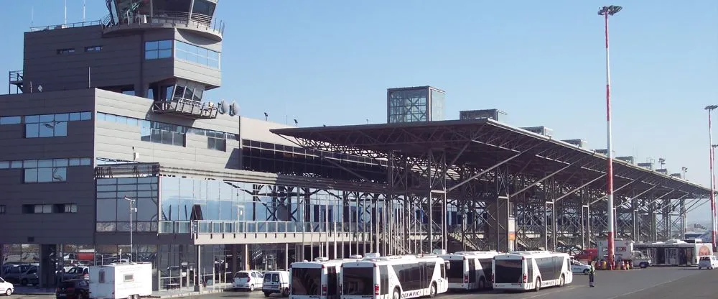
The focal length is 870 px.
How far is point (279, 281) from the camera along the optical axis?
52.0 meters

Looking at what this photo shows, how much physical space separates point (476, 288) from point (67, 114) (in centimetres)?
2947

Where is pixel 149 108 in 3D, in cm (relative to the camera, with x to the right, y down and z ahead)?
(-1505, -292, 6275)

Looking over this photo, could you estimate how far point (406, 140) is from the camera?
6756cm

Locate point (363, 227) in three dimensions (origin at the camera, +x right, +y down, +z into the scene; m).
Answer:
(0.39, 6.52, 73.06)

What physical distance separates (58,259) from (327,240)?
19.6m

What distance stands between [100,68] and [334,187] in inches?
810

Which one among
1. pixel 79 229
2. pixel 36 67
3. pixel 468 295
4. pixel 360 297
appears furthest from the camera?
pixel 36 67

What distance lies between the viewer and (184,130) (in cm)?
6581

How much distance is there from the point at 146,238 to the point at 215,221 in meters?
4.62

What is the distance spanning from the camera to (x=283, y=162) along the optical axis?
7712 centimetres

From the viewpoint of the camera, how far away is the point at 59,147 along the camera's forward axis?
59.0 m

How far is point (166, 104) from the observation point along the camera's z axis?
63.2 metres

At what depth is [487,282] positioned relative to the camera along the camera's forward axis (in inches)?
2112

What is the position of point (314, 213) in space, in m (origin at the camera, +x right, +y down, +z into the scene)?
(-3.60, 5.16, 70.06)

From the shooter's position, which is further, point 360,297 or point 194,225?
point 194,225

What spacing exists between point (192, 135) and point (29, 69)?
1438cm

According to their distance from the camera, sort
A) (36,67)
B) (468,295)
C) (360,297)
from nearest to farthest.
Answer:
(360,297)
(468,295)
(36,67)

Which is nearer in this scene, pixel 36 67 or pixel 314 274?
pixel 314 274

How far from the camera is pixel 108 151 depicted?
5872cm

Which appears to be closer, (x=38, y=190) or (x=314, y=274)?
(x=314, y=274)

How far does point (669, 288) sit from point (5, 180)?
4453 cm

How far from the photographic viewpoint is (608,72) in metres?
76.0
